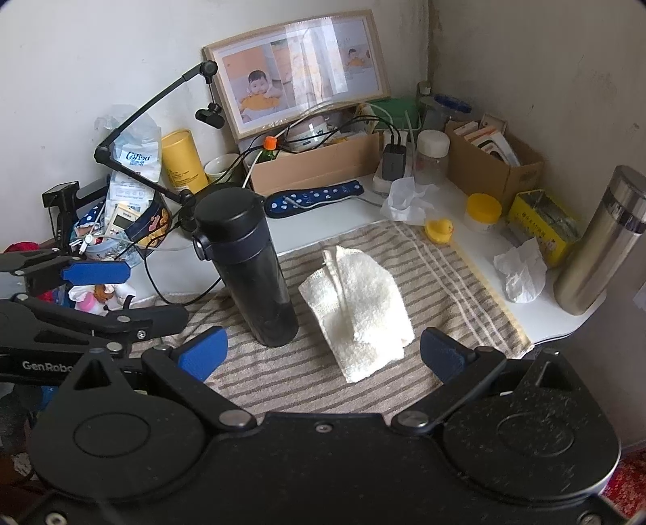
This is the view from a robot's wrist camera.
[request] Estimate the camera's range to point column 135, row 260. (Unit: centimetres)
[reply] It's roughly 51cm from the lens.
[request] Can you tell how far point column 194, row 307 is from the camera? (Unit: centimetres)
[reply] About 43cm.
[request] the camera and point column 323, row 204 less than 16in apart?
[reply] No
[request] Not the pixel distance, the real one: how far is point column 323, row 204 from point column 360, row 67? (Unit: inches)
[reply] approx 13in
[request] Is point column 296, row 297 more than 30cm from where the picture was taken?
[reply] Yes
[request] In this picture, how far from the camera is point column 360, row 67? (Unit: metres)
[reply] I'd say 0.58m.
